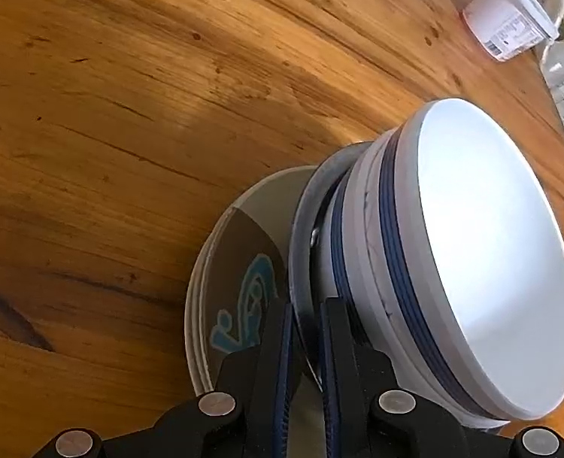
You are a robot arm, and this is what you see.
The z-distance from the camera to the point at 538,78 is 641 millimeters.
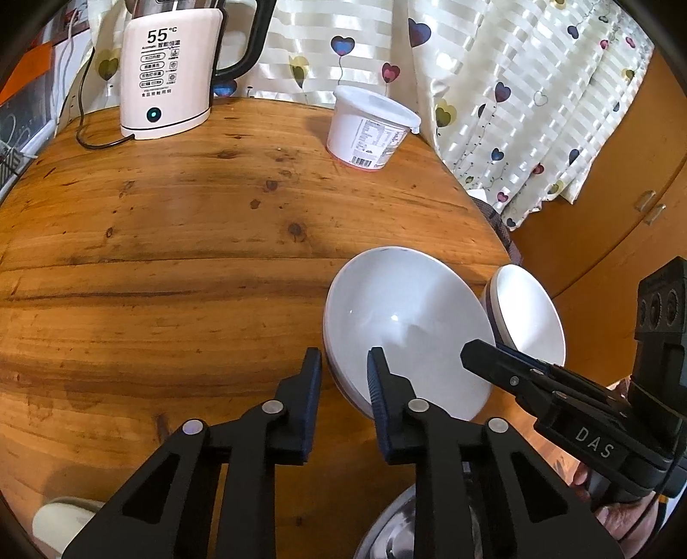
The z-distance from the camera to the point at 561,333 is 190 millimeters.
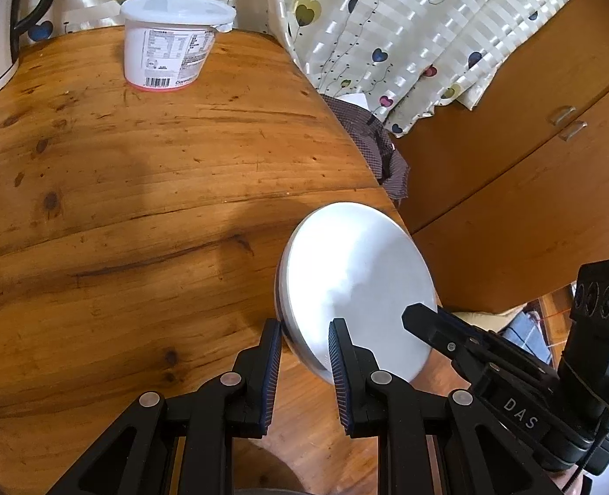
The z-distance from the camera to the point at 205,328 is 149 millimeters.
